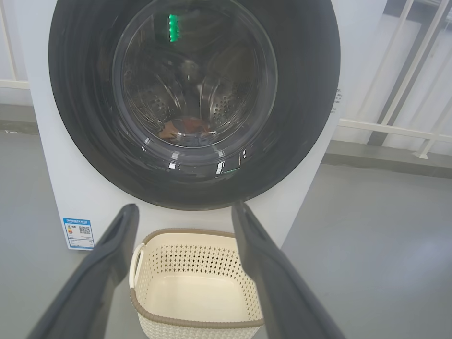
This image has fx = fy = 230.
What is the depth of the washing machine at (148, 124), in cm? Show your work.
Real span: about 57.3 cm
Edges: (38, 124), (336, 124)
Apparent span = 336 - 38 = 298 px
Distance = focal length * real span / apparent span = 230 * 57.3 / 298 = 44.2 cm
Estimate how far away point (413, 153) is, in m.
1.414
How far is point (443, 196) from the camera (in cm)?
112.3
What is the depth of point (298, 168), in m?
0.498
